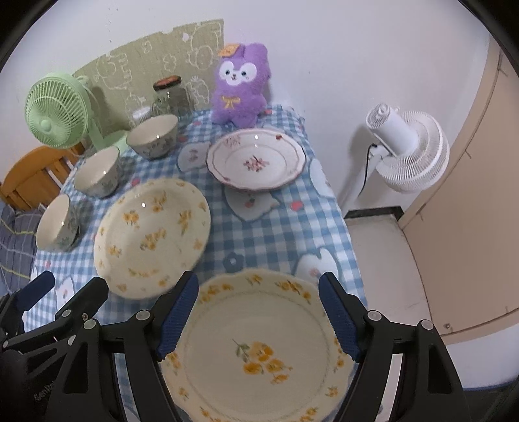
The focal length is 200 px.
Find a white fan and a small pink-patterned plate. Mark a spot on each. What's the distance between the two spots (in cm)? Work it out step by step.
White fan: pixel (411, 157), depth ≈ 42.1 cm
Small pink-patterned plate: pixel (255, 160), depth ≈ 36.8 cm
Offset across the image ≈ 44.8 cm
Depth offset = 42.1 - 36.8 = 5.3 cm
Distance = √(offset across the image² + depth offset²) = √(44.8² + 5.3²) = 45.1 cm
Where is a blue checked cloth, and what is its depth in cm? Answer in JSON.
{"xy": [300, 235], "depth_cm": 28.7}
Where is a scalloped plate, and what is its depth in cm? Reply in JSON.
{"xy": [258, 353], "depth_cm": 19.2}
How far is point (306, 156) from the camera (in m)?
0.371
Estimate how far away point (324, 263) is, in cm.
26.2
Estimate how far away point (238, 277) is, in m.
0.222
